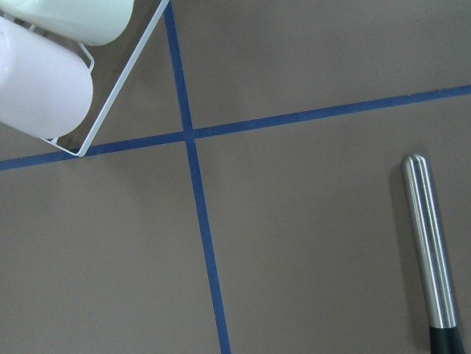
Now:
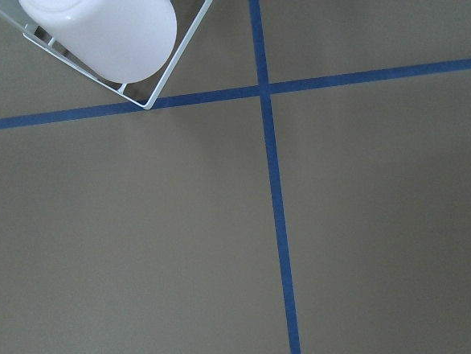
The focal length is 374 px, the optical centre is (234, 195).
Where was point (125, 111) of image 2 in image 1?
[60, 159]
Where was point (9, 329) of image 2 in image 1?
out of view
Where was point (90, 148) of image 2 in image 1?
[27, 195]
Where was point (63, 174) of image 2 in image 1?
[1, 220]
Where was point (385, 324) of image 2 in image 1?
[313, 347]
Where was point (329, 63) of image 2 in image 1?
[247, 109]
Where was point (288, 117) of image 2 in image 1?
[212, 158]
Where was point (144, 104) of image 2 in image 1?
[76, 153]
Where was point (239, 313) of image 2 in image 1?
[175, 345]
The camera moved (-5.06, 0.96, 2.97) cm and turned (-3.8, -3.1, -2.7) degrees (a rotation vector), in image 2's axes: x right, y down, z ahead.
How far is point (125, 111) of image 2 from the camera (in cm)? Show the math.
Same point in image 1: (60, 159)
Lens distortion: small
Corrected for the turn = (60, 159) rotated by (3.8, 3.1, 2.7) degrees = (85, 127)
Parallax in x = 85 − 125 = -40 px
Pixels from centre = 85 − 234 = -149 px
Depth = (focal length × move right − pixels from centre × move ahead) / parallax = (374 × (-5.06) − (-149) × 2.97) / (-40) = (-1892.44 − (-442.53)) / (-40) = -1449.91 / (-40) = 36.2 cm
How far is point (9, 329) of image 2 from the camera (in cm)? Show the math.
Same point in image 1: out of view, so can't triangulate
Estimated depth ≈ 36.6 cm
